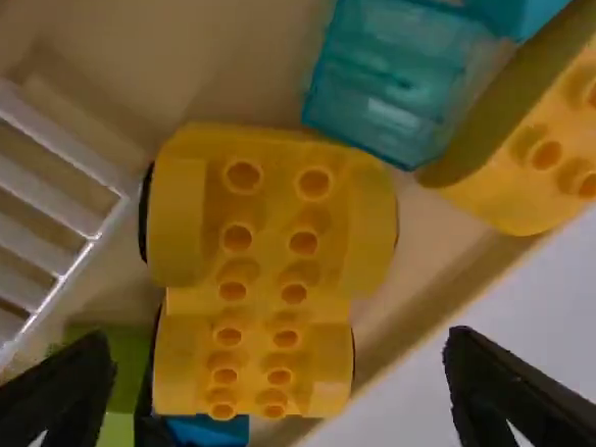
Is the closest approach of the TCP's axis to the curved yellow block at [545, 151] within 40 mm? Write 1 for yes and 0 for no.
0
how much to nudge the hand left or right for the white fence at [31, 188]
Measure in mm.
64 mm to the left
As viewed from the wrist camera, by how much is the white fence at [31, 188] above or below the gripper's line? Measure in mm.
32 mm up
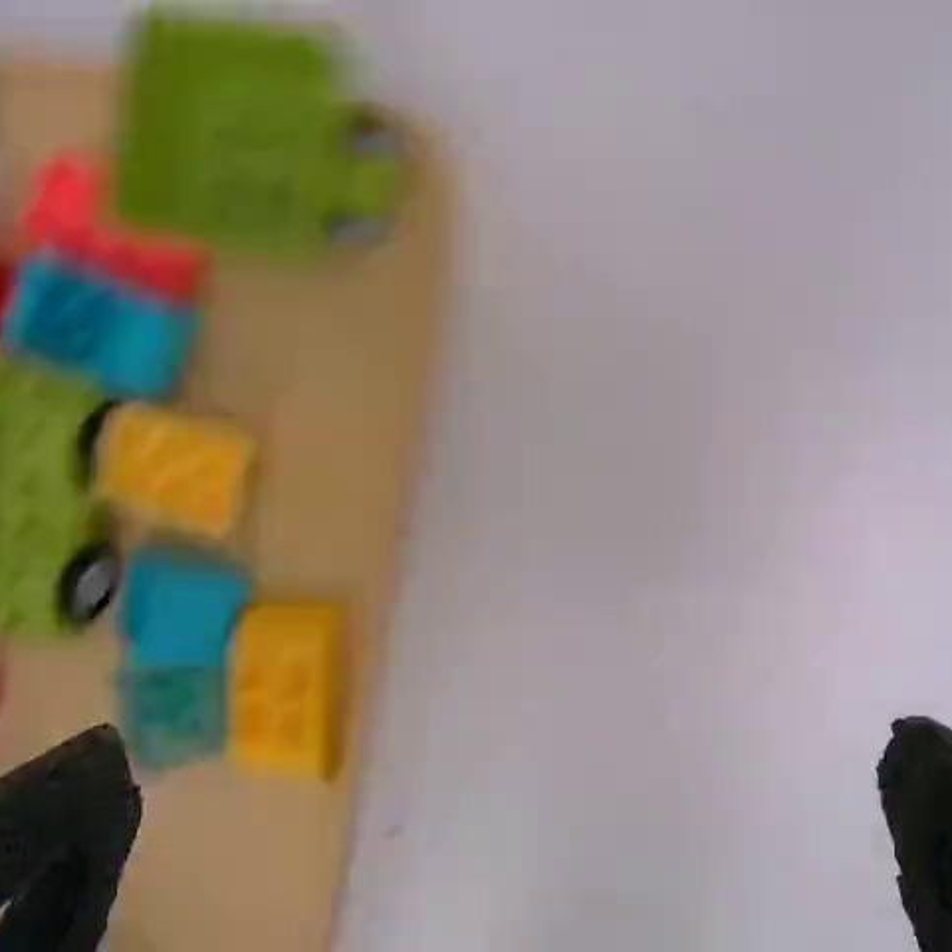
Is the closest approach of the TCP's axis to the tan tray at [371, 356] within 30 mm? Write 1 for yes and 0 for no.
0
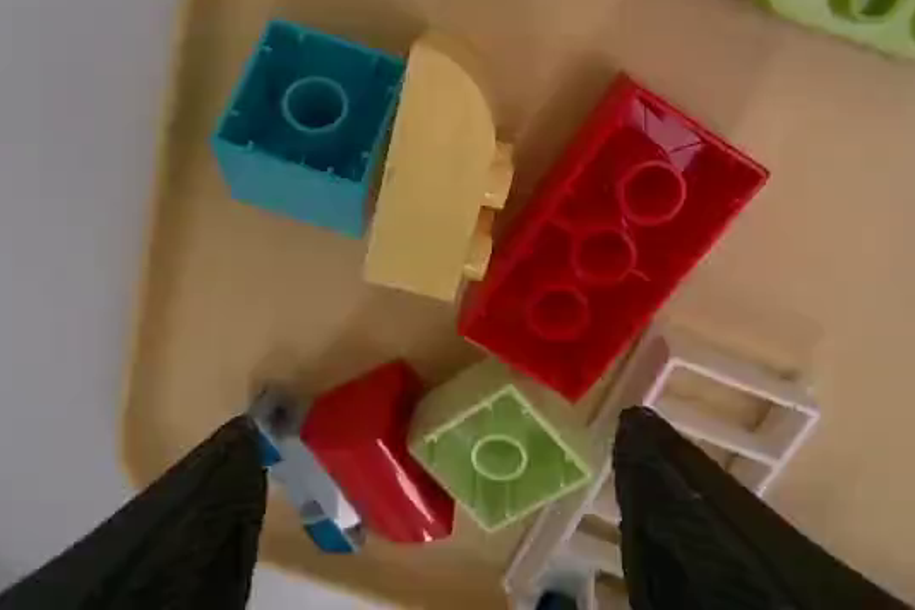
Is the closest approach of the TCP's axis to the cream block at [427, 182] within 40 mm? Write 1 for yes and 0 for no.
1
